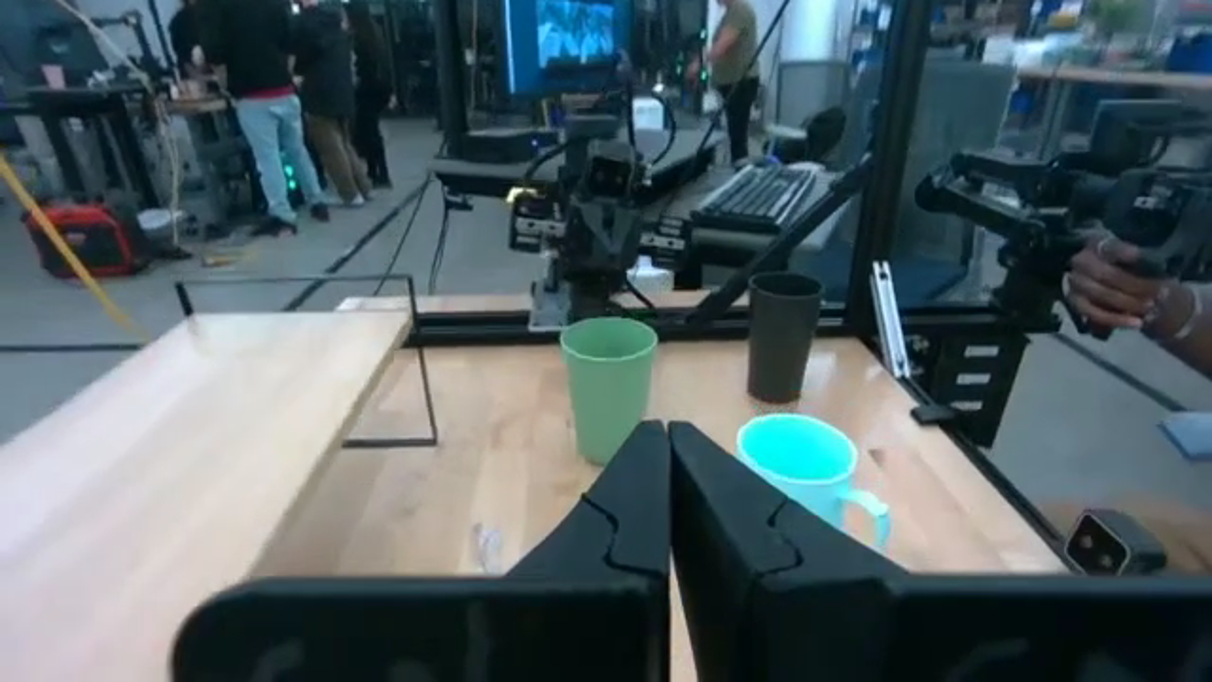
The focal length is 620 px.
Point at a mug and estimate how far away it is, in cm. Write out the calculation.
Pixel: (792, 448)
Edge pixels: (751, 423), (889, 512)
Span in the image = sqrt((889 - 751)^2 + (512 - 423)^2) = 164 px
Real span ≈ 11.8 cm
Distance from the camera = focal length * real span / span in the image = 620 * 11.8 / 164 = 44.6 cm
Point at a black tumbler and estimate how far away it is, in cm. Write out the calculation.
Pixel: (784, 292)
Edge pixels: (784, 273), (784, 402)
Span in the image = 402 - 273 = 129 px
Real span ≈ 14.1 cm
Distance from the camera = focal length * real span / span in the image = 620 * 14.1 / 129 = 67.8 cm
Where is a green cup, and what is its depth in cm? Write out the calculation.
Pixel: (608, 343)
Edge pixels: (569, 392), (648, 392)
Span in the image = 648 - 569 = 79 px
Real span ≈ 7.1 cm
Distance from the camera = focal length * real span / span in the image = 620 * 7.1 / 79 = 55.7 cm
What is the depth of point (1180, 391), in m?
2.33
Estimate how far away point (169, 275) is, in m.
3.42
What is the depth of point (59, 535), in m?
0.30
